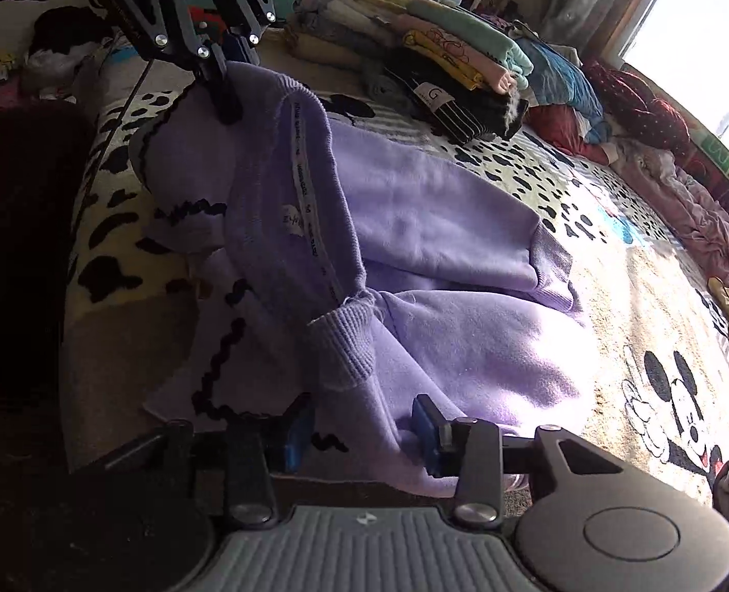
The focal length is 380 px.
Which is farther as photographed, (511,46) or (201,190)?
(511,46)

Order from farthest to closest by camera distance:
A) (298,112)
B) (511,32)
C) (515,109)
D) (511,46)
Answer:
(511,32), (515,109), (511,46), (298,112)

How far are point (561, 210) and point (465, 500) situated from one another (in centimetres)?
55.3

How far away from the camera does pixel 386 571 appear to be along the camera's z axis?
42mm

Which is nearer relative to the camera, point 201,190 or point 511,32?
point 201,190

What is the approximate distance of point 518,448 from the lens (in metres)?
0.080

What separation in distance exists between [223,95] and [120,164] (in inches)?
6.21

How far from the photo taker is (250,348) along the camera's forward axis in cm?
14.9

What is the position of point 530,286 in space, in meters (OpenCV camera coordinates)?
(0.136, -0.009, 0.294)

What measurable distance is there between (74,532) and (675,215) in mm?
1418

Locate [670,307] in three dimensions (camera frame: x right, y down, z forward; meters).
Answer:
(0.507, 0.012, 0.488)

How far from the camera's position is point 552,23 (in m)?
1.385

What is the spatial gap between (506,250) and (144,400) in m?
0.289

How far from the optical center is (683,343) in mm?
433

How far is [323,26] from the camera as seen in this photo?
0.533 m

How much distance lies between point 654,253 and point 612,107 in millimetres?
658

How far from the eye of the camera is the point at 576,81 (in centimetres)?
84.0

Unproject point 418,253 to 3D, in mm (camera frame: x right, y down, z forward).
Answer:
(35, -29, 252)

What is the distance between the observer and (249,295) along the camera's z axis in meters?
0.145

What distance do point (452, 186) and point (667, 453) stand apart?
34.1cm

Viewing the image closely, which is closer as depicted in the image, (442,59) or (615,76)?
(442,59)

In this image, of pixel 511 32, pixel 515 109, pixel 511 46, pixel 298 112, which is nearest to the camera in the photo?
pixel 298 112

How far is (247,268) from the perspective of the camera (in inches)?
5.74
